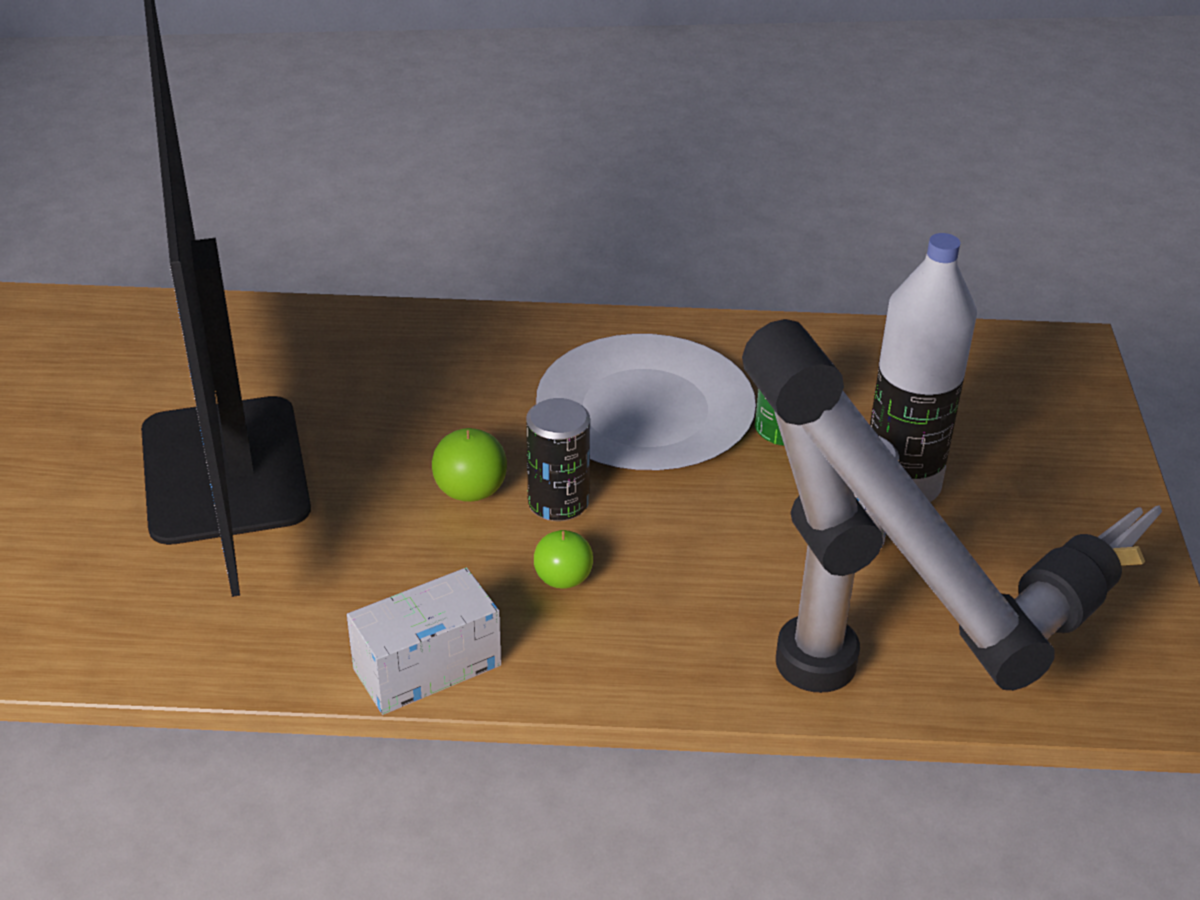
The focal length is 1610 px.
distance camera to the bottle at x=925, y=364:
1.62 m
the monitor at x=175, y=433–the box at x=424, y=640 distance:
0.49 m
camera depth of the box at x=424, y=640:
1.48 m
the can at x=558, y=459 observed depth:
1.66 m
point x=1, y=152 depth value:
3.75 m
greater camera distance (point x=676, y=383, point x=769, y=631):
point x=676, y=383
